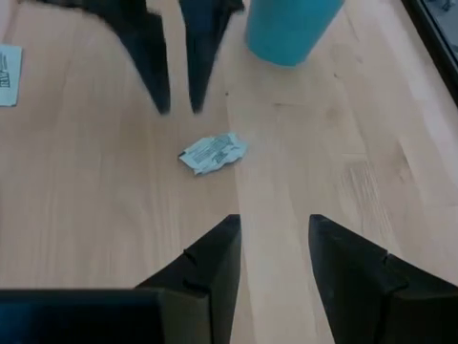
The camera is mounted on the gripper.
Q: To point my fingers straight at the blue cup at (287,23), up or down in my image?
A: Up
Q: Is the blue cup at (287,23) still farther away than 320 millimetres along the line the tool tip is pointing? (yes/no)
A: No
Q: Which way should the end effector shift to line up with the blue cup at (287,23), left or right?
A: Right
